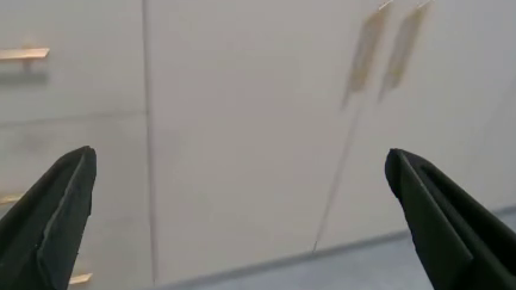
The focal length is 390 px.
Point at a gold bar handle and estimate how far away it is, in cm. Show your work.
Location: (372, 30)
Edge pixels: (352, 92), (379, 7)
Size in the image = sqrt((379 - 352)^2 + (92 - 7)^2) = 89 px
Actual size ≈ 16.4 cm
Depth = focal length * actual size / size in the image = 390 * 16.4 / 89 = 71.9 cm
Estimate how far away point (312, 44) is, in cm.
68.3
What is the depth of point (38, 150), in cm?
63.2
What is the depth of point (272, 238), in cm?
100.9
